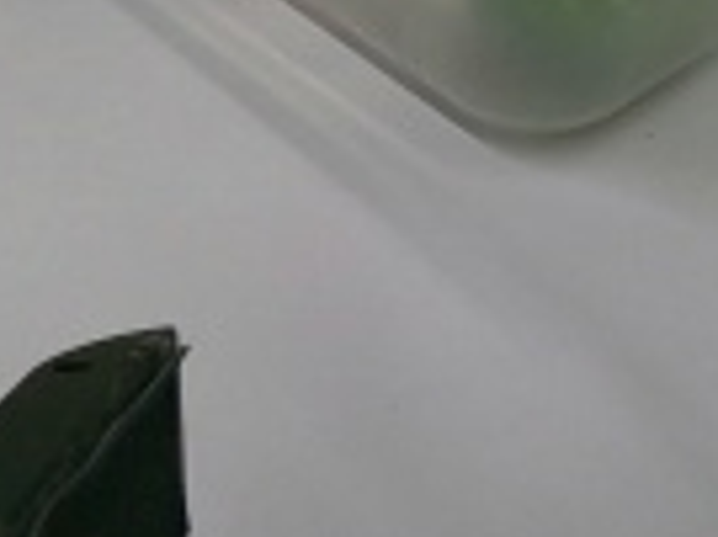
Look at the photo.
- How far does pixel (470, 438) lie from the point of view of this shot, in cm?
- About 17.6 cm
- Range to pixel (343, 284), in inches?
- About 7.8 in
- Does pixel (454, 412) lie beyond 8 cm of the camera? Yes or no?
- Yes
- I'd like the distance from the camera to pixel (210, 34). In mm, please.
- About 244 mm
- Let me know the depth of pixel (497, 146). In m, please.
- About 0.223 m
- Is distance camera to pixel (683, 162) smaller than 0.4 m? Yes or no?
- Yes
